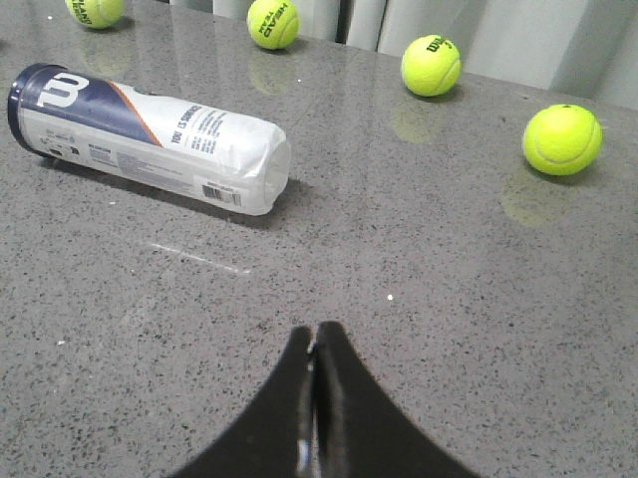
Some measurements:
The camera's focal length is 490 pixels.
(1) What is the true 3D distance from the surface at x=52, y=123 to the surface at x=457, y=32? (in mm)
Solution: They're about 501 millimeters apart.
(2) Give the range difference of the surface at x=177, y=127 relative to the surface at x=189, y=346. (in mm)
Solution: Roughly 61 millimeters.
(3) Looking at this photo, is the surface at x=58, y=227 or the surface at x=457, y=32 farther from where the picture was taken?
Solution: I'd go with the surface at x=457, y=32.
